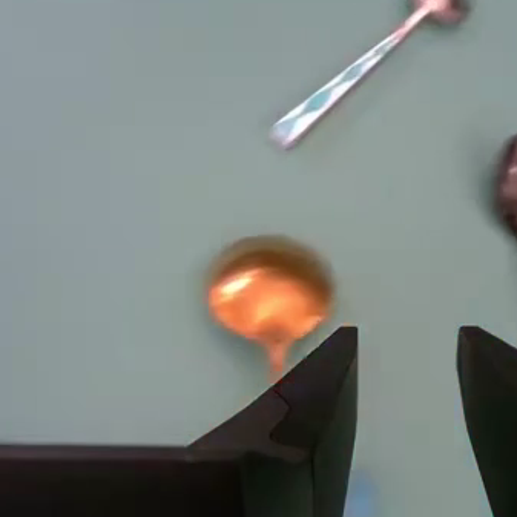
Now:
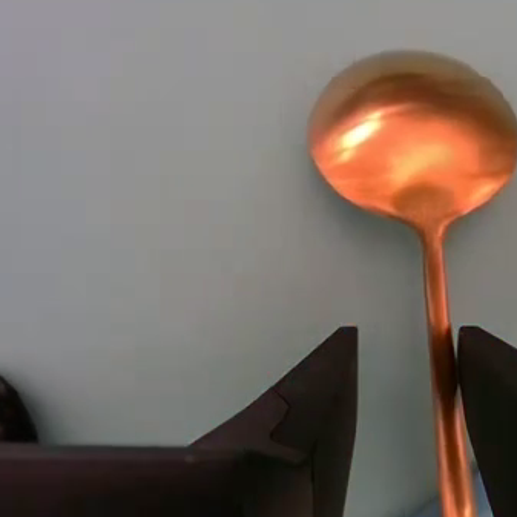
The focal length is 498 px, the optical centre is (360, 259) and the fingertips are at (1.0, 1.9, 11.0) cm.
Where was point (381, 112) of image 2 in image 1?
[250, 273]
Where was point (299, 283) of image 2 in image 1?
[192, 387]
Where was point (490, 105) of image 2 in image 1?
[315, 274]
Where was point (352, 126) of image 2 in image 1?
[233, 280]
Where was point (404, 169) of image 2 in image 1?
[262, 309]
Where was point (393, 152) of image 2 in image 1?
[256, 298]
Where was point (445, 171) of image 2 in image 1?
[286, 310]
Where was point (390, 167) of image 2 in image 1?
[254, 307]
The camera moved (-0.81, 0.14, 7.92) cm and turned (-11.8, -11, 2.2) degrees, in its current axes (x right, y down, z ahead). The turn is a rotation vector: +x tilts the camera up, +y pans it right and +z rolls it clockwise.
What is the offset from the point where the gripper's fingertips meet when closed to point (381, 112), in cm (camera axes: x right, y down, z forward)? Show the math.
Match in image 1: (250, 273)
Lens distortion: small
With the camera's turn undone = (250, 273) rotated by (11.8, 11, -2.2) degrees = (345, 172)
Shift in y = 172 - 112 = 60 px
Pixels from centre = 172 - 259 = -87 px
Depth = (focal length * move down - pixels from centre * move ahead) / shift = (498 * 0.14 - (-87) * 7.92) / 60 = (69.72 - (-689.04)) / 60 = 758.76 / 60 = 12.6 cm
Right of the camera = (x - centre x) * depth / focal length = (381 - 360) * 12.6 / 498 = 0.5 cm
Down from the camera = (y - centre y) * depth / focal length = (112 - 259) * 12.6 / 498 = -3.7 cm
Offset = (right, down, depth) - fingertips = (0.5, -3.7, 12.6) - (1.0, 1.9, 11.0) = (-0.5, -5.6, 1.6) cm
Would the fingertips close on that exact spot? no
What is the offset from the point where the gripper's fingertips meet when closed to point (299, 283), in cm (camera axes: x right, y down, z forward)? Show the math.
Match in image 1: (192, 387)
Lens distortion: small
With the camera's turn undone = (192, 387) rotated by (11.8, 11, -2.2) degrees = (300, 282)
Shift in x = 300 - 299 = 1 px, too small to triangulate
Depth ≈ 13.2 cm
Right of the camera = (x - centre x) * depth / focal length = (299 - 360) * 13.2 / 498 = -1.6 cm
Down from the camera = (y - centre y) * depth / focal length = (283 - 259) * 13.2 / 498 = 0.6 cm
Offset = (right, down, depth) - fingertips = (-1.6, 0.6, 13.2) - (1.0, 1.9, 11.0) = (-2.6, -1.3, 2.2) cm
Would the fingertips close on that exact spot? no
